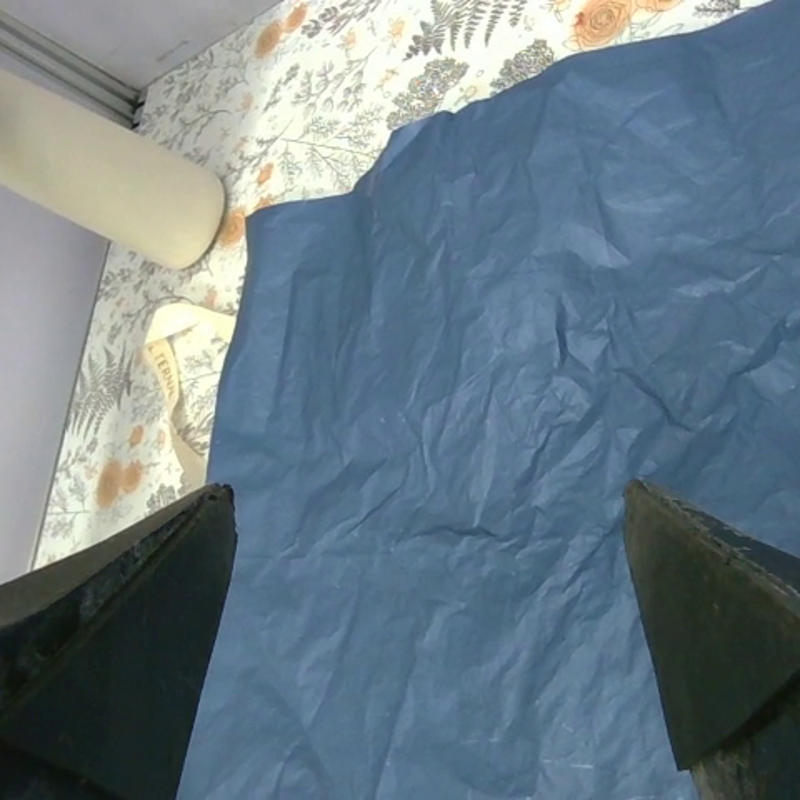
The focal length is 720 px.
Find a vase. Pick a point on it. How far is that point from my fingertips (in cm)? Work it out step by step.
Where the fingertips would meet: pixel (427, 497), depth ~ 14.9 cm
Vase: pixel (44, 149), depth ~ 53.9 cm
Ahead = object depth - fingertip depth = 53.9 - 14.9 = 39.0 cm
Right of the fingertips ~ -29.2 cm
Down from the fingertips ~ -21.4 cm
Straight-line distance = sqrt(ahead**2 + right**2 + down**2) = sqrt(39.0**2 + (-29.2)**2 + (-21.4)**2) = 53.2 cm
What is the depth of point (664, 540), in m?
0.121
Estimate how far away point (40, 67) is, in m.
0.833
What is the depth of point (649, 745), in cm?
31.0
